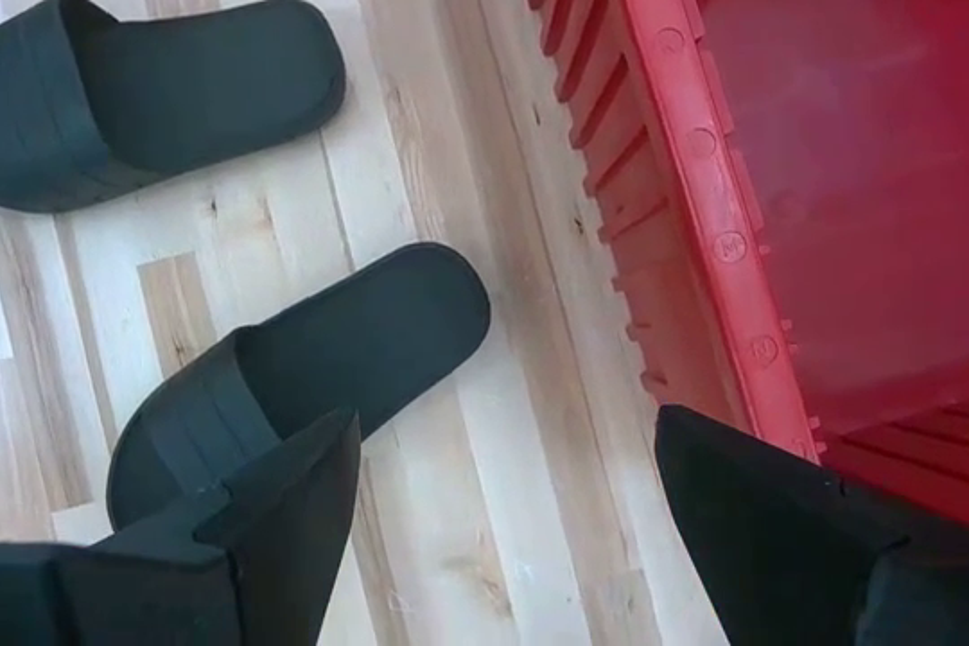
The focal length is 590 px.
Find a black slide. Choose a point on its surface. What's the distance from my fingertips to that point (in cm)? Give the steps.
Where the fingertips would meet: pixel (511, 427), depth ≈ 10.9 cm
Black slide: pixel (363, 347), depth ≈ 33.7 cm
Forward = object depth - fingertip depth = 33.7 - 10.9 = 22.8 cm
Right of the fingertips ≈ -6.3 cm
Down from the fingertips ≈ -0.7 cm
Total distance = √(forward² + right² + down²) = √(22.8² + (-6.3)² + (-0.7)²) = 23.7 cm
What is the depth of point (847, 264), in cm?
36.4
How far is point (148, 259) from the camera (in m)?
0.366
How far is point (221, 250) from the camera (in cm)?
36.8
